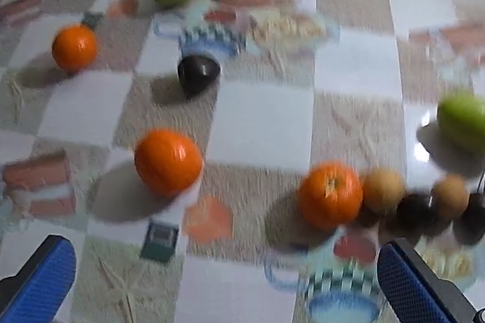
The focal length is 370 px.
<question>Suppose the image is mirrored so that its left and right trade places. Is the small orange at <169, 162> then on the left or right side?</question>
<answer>right</answer>
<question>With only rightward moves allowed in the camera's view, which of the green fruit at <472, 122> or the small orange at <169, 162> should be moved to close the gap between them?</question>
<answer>the small orange</answer>
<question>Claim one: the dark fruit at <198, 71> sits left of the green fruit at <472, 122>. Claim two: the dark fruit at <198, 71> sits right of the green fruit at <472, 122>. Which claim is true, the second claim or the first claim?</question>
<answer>the first claim</answer>
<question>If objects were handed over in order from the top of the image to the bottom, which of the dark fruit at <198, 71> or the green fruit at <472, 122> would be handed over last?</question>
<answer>the green fruit</answer>
